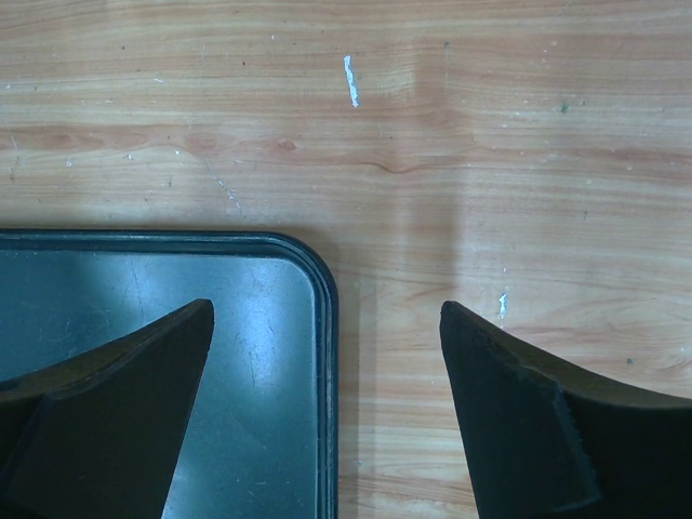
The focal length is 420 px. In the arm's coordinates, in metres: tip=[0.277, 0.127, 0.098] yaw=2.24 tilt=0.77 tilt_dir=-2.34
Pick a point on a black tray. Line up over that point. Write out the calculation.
Black tray: at (257, 454)
Spot straight below the gripper: (351, 276)
Gap right in the picture ≈ -0.057 m
Gap up in the picture ≈ -0.109 m
Picture right, in the arm's axes = (cos(yaw), sin(yaw)) = (cos(2.24), sin(2.24)) = (-0.620, 0.784)
Picture up, in the arm's axes = (-sin(yaw), cos(yaw)) = (-0.784, -0.620)
Move = gap right × picture right + gap up × picture up = -0.057 × (-0.620, 0.784) + (-0.109) × (-0.784, -0.620) = (0.121, 0.023) m
New position = tip + move = (0.277, 0.127) + (0.121, 0.023) = (0.398, 0.150) m
Length of the move = √(0.121² + 0.023²) = 0.123 m
Lined up already (within 0.02 m)? 0.123 ≥ 0.02, so no
